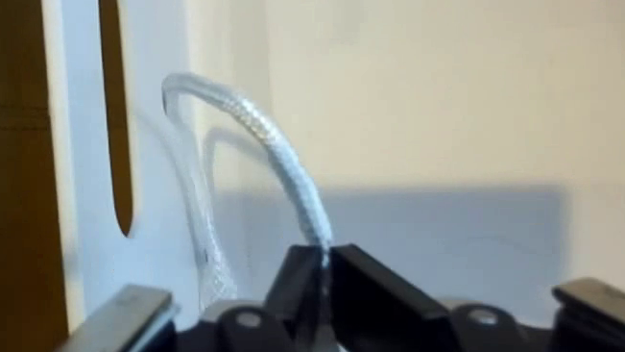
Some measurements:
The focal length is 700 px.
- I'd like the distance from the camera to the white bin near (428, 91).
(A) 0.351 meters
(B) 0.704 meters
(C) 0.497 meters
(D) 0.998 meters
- A
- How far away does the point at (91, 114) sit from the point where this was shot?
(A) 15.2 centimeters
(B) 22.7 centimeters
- B
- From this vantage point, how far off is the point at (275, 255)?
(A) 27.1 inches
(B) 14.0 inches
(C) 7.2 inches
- B
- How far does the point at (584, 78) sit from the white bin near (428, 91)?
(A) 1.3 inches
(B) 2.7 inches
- B
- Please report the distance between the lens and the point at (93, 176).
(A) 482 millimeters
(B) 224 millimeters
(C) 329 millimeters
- B
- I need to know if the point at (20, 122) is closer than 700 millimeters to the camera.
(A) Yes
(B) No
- A
